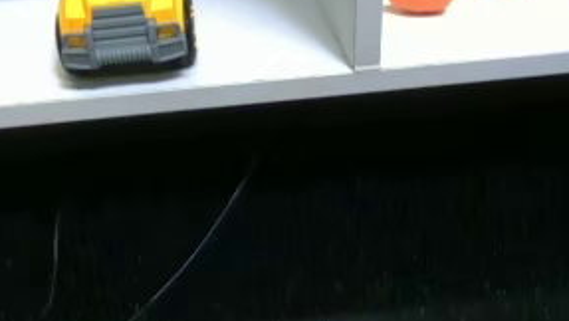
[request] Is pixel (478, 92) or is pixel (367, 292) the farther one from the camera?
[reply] pixel (478, 92)
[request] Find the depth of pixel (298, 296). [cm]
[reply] 31.0 centimeters
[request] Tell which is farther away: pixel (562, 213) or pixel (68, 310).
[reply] pixel (562, 213)
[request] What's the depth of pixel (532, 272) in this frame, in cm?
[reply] 32.2 centimeters
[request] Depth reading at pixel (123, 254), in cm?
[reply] 33.5 centimeters
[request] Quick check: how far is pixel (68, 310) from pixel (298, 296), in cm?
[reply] 11.1 centimeters
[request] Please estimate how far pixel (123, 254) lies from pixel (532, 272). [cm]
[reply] 20.6 centimeters
